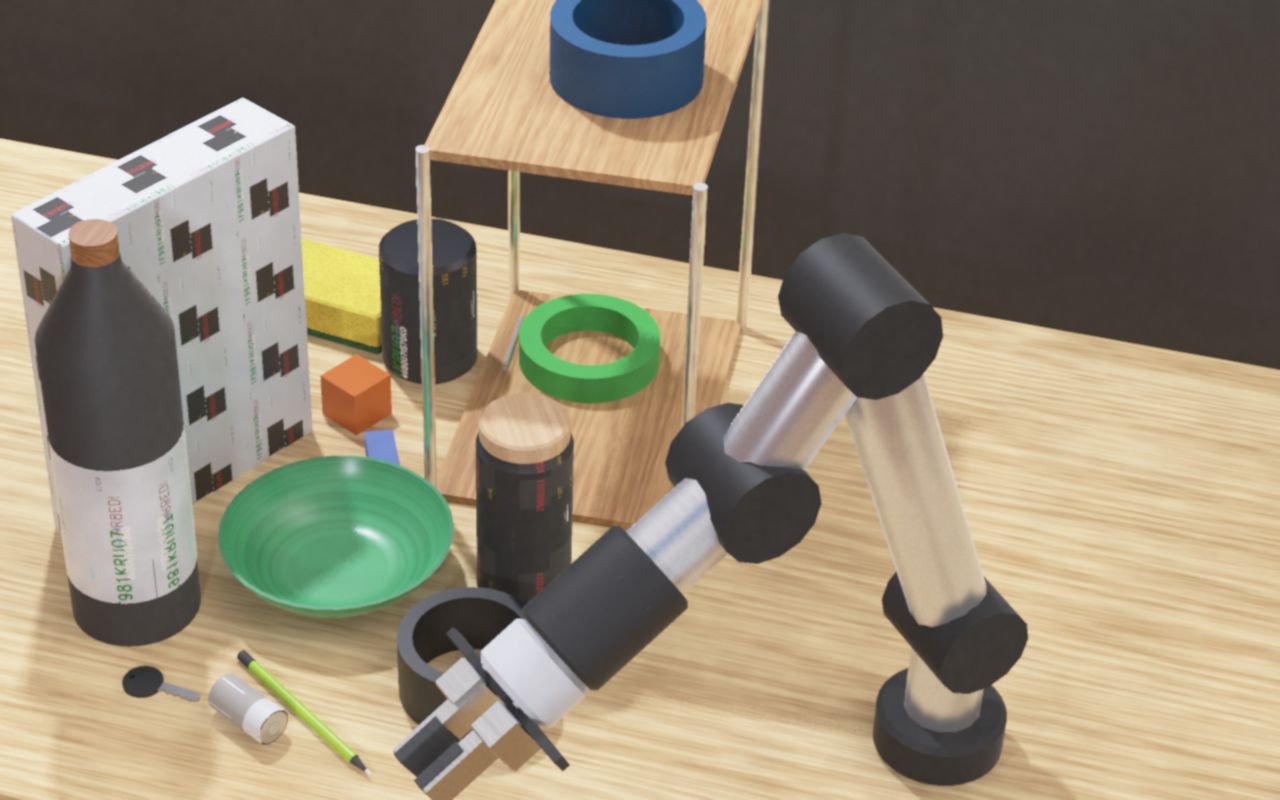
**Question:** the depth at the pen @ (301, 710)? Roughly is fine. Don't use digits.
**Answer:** one hundred seventy-two centimetres

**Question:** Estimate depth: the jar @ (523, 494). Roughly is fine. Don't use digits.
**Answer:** one hundred seventy-four centimetres

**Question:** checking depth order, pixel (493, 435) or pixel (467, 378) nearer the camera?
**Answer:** pixel (493, 435)

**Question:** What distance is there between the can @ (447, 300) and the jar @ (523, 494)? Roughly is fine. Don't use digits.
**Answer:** twenty-seven centimetres

